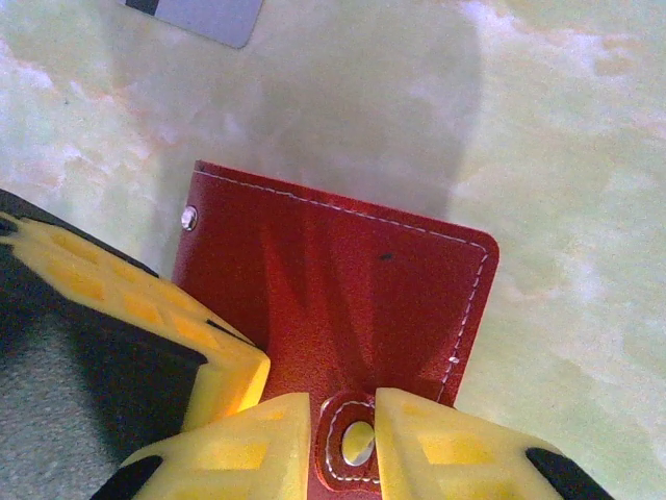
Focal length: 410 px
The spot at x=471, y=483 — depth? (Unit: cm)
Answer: Somewhere near 5.8 centimetres.
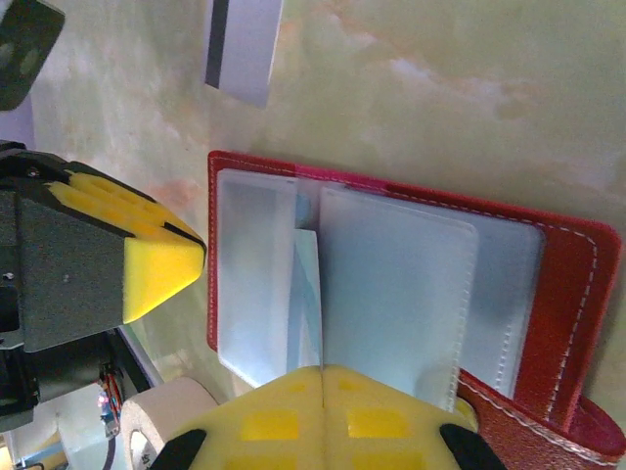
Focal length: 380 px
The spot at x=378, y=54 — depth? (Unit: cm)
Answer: Somewhere near 11.3 centimetres.
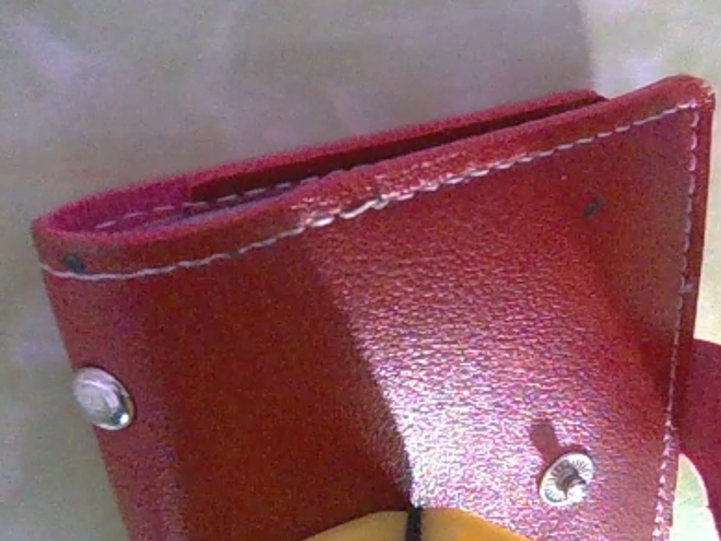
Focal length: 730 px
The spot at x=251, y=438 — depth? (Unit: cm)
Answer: Somewhere near 7.3 centimetres.
